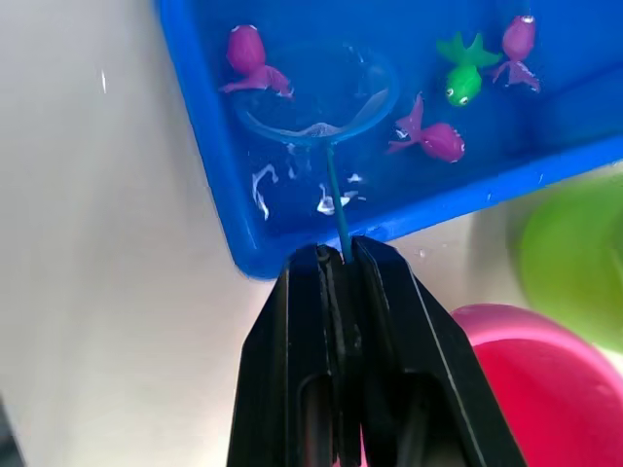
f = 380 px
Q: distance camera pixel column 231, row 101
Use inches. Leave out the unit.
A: 7.4
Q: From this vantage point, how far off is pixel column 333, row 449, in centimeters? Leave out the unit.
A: 6.0
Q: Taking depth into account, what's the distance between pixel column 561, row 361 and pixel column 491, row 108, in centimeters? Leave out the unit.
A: 13.7
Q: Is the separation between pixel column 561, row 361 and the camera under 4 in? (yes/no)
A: No.
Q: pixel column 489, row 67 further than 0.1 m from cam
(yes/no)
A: Yes.
